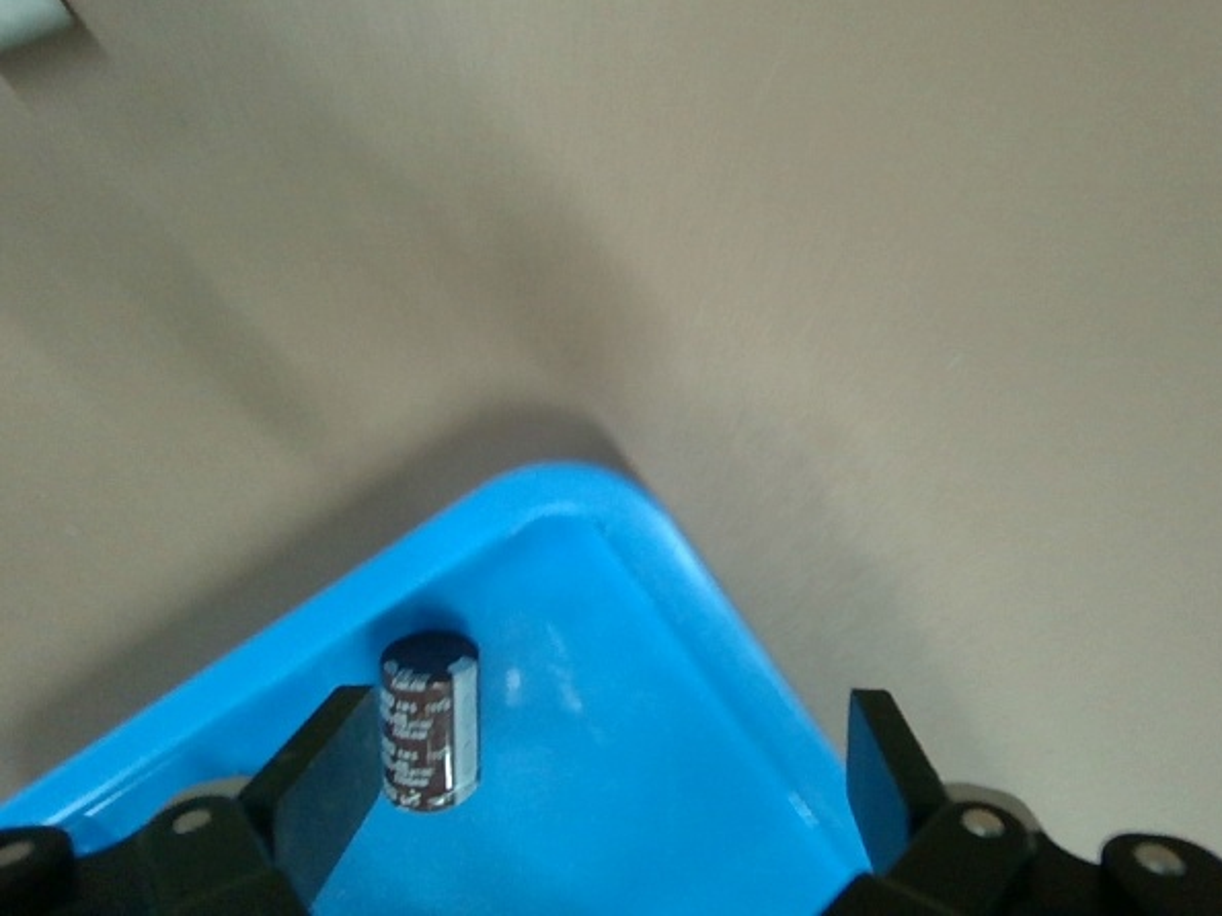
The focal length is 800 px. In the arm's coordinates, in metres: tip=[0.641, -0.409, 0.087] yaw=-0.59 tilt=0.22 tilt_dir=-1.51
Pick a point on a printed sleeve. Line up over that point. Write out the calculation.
Printed sleeve: pixel (430, 723)
Spot straight below the gripper: (591, 553)
Error right in the image ≈ -0.049 m
Error up in the image ≈ -0.034 m
Image right, in the arm's axes = (cos(yaw), sin(yaw)) = (cos(-0.59), sin(-0.59)) = (0.831, -0.556)
Image up, in the arm's axes = (-sin(yaw), cos(yaw)) = (0.556, 0.831)
Move = error right × image right + error up × image up = -0.049 × (0.831, -0.556) + (-0.034) × (0.556, 0.831) = (-0.060, -0.001) m
Goal = tip + move = (0.641, -0.409) + (-0.060, -0.001) = (0.581, -0.410) m
Distance to move = √((-0.060)² + (-0.001)²) = 0.060 m
Lined up to begin with (within 0.02 m)? 0.060 ≥ 0.02, so no
